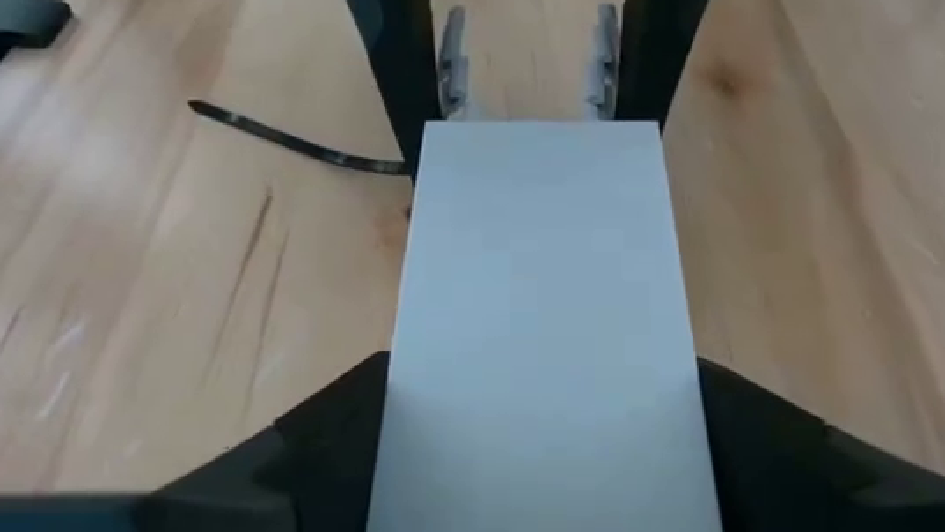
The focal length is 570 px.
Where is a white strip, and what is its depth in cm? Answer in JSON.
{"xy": [546, 497], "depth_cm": 7.8}
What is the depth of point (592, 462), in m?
0.081
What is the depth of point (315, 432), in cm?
7.1
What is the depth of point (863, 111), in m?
0.193
